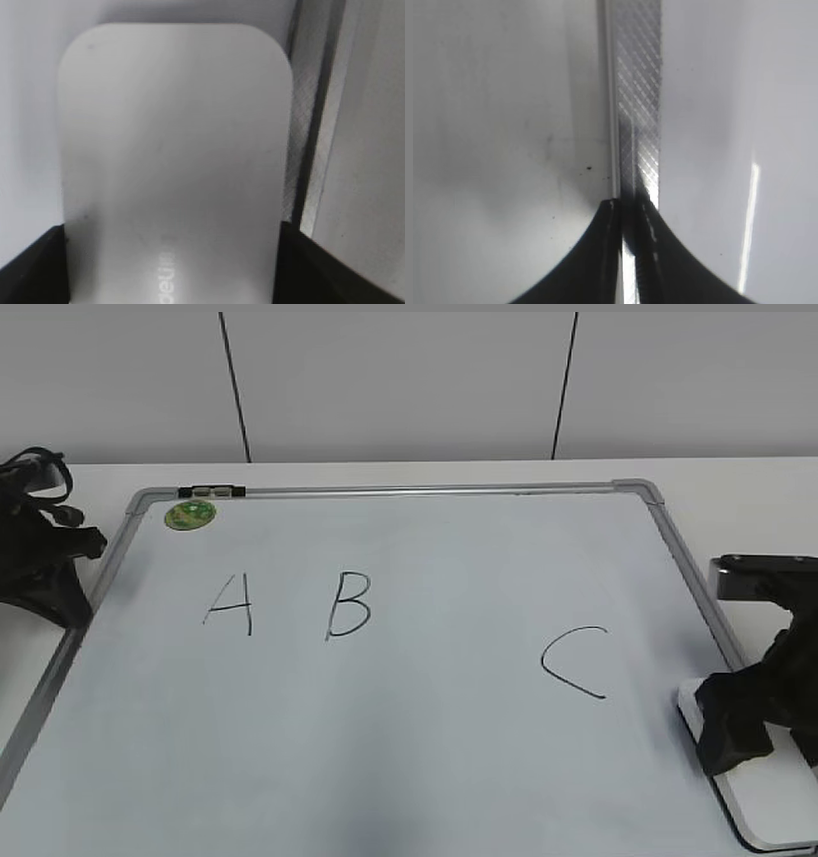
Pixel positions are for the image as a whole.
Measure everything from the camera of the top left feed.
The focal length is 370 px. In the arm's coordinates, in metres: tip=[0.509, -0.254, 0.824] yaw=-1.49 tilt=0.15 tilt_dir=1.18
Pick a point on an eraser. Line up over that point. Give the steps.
Eraser: pixel (170, 169)
Where the gripper would land: (168, 247)
Error right in the image ≈ 0.003 m
Error up in the image ≈ 0.032 m
Image right, in the arm's axes = (cos(yaw), sin(yaw)) = (cos(-1.49), sin(-1.49)) = (0.081, -0.997)
Image up, in the arm's axes = (-sin(yaw), cos(yaw)) = (0.997, 0.081)
Move = error right * image right + error up * image up = 0.003 * (0.081, -0.997) + 0.032 * (0.997, 0.081) = (0.032, 0.000) m
Goal = tip + move = (0.509, -0.254) + (0.032, 0.000) = (0.541, -0.254) m
Length of the move = sqrt(0.032^2 + 0.000^2) = 0.032 m
Lined up before the move (within 0.02 m)? 0.032 >= 0.02, so no
